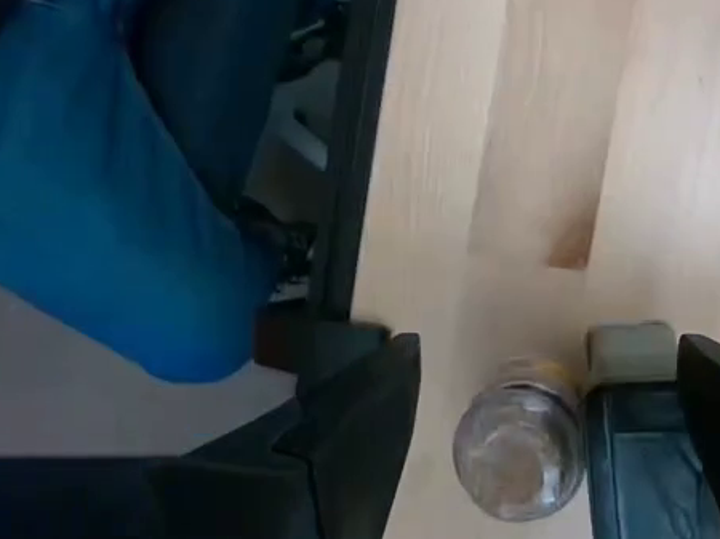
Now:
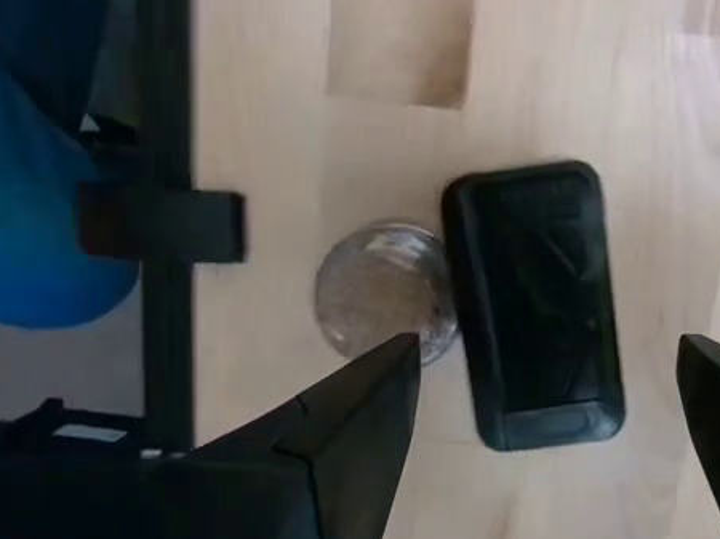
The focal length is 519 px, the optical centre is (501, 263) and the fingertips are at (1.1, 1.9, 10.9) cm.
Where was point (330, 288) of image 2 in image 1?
[470, 438]
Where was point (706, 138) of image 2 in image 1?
out of view
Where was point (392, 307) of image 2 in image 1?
[523, 468]
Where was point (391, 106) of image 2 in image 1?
[522, 263]
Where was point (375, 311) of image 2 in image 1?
[507, 470]
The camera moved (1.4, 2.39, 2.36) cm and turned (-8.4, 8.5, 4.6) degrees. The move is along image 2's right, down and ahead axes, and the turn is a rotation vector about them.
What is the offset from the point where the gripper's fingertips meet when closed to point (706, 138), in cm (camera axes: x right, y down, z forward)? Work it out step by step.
Match in image 1: out of view, so can't triangulate
Depth by eye: about 16.9 cm
Right of the camera = (x - centre x) * depth / focal length = (706 - 501) * 16.9 / 519 = 6.7 cm
Down from the camera = (y - centre y) * depth / focal length = (138 - 263) * 16.9 / 519 = -4.1 cm
From the fingertips = (right, down, depth) - fingertips = (6.7, -4.1, 16.9) - (1.1, 1.9, 10.9) = (5.6, -6.0, 6.0) cm
If I closed now, would that point be between the fingertips? no
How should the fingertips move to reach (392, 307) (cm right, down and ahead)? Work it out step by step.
Match in image 1: (523, 468)
Lens distortion: small
Without the rotation = (523, 468) rotated by (8.4, -8.5, -4.6) degrees = (459, 385)
Disparity in y = 385 - 307 = 78 px
Pixels from centre = 385 - 263 = 122 px
Depth = (focal length * move down - pixels from centre * move ahead) / disparity = (519 * 2.39 - 122 * 2.36) / 78 = (1240.41 - 287.92) / 78 = 952.49 / 78 = 12.2 cm
Right of the camera = (x - centre x) * depth / focal length = (392 - 501) * 12.2 / 519 = -2.6 cm
Down from the camera = (y - centre y) * depth / focal length = (307 - 263) * 12.2 / 519 = 1.0 cm
From the fingertips = (right, down, depth) - fingertips = (-2.6, 1.0, 12.2) - (1.1, 1.9, 10.9) = (-3.7, -0.9, 1.3) cm
If I closed now, would that point be between the fingertips? maybe
